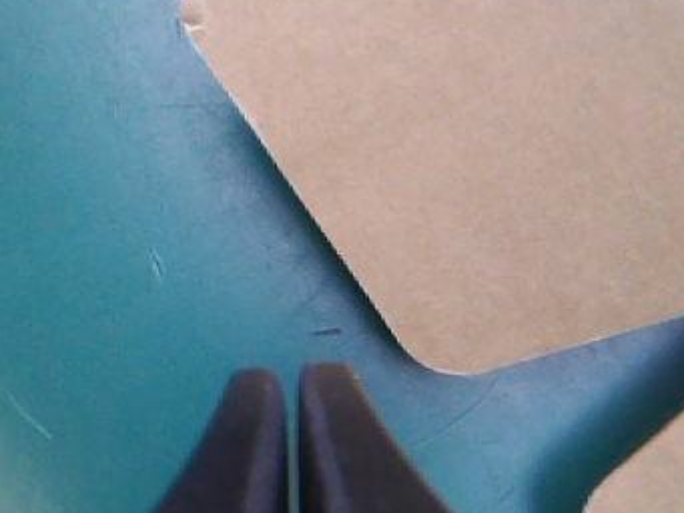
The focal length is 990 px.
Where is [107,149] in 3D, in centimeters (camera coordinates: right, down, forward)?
(-6.9, -3.1, 28.6)

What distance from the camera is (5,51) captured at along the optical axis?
287mm

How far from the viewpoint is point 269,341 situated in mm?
283

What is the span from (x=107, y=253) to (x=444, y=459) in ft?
0.36

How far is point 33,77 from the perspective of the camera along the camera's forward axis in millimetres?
287

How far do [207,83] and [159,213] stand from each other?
41mm

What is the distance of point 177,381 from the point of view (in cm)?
28.2

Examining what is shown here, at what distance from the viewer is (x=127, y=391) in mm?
281

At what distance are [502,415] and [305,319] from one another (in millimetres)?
61

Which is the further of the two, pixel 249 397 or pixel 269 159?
pixel 269 159

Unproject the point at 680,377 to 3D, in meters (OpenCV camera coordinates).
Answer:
(0.093, 0.033, 0.286)

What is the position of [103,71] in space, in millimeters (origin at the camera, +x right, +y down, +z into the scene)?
(-71, -55, 287)

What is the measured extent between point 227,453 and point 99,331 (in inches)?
7.70

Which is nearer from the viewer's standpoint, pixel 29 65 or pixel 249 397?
pixel 249 397

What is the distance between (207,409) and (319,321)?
40 mm

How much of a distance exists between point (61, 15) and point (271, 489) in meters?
0.23

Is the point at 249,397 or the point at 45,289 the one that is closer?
the point at 249,397

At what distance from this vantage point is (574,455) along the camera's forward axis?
0.931ft

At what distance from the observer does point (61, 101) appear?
0.939 feet

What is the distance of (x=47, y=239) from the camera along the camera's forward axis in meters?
0.28

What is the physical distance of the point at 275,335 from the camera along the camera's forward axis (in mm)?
283
